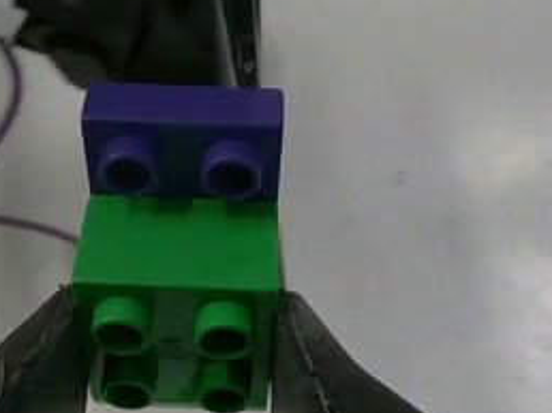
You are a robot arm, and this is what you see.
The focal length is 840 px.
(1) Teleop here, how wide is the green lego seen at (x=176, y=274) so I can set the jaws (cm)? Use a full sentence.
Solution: The width of the green lego seen at (x=176, y=274) is 3.0 centimetres.
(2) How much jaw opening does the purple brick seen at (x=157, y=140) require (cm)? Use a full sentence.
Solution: To grasp the purple brick seen at (x=157, y=140), the gripper must open about 1.8 centimetres.
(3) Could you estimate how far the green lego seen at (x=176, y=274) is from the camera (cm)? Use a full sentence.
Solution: In this image, the depth of the green lego seen at (x=176, y=274) is roughly 12.5 centimetres.
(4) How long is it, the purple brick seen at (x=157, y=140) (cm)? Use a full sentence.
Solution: In the real world, the longest dimension of the purple brick seen at (x=157, y=140) is about 3.0 centimetres.
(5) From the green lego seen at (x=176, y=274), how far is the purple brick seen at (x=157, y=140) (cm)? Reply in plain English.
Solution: Straight-line distance, the green lego seen at (x=176, y=274) to the purple brick seen at (x=157, y=140): 2.1 centimetres.
